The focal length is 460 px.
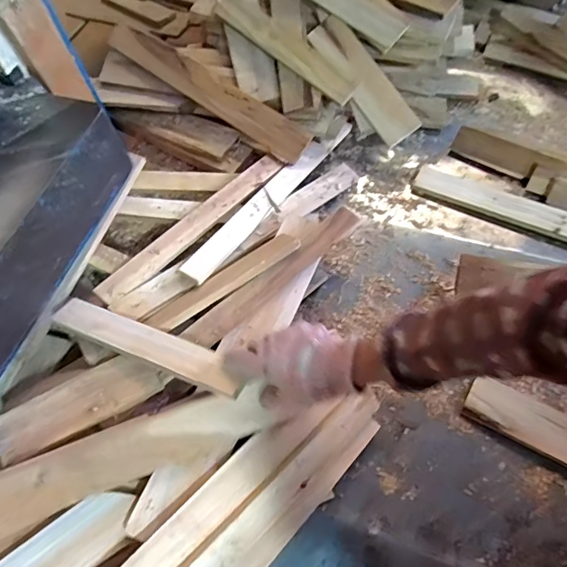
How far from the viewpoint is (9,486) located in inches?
21.41

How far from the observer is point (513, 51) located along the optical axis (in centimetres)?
97.5

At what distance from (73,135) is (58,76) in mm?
185

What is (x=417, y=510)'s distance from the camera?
0.601 m

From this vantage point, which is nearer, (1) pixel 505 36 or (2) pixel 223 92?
(2) pixel 223 92

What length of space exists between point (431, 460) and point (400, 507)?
0.076m

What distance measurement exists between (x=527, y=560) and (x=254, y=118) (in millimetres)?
791

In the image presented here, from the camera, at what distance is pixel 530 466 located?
61.7 cm

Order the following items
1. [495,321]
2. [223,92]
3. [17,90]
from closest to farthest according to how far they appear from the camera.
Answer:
[495,321], [17,90], [223,92]

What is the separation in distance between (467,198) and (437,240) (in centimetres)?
9.9

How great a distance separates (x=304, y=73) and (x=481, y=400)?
0.635m

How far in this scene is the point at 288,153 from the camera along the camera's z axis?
33.74 inches

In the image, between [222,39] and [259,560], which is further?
[222,39]

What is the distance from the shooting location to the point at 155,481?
562mm

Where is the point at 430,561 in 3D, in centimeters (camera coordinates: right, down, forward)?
(18.2, 34.6, 57.1)

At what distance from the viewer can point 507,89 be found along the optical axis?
3.148 ft

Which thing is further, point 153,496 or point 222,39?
point 222,39

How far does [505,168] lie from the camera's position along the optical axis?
861 mm

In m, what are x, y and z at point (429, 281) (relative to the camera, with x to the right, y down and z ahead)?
(0.243, -0.004, 0.765)

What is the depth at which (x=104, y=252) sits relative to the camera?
0.747 meters

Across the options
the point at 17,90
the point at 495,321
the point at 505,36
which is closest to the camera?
the point at 495,321

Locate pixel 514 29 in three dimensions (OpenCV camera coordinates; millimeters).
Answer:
(493, -542, 981)

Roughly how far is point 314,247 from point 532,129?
0.530 meters
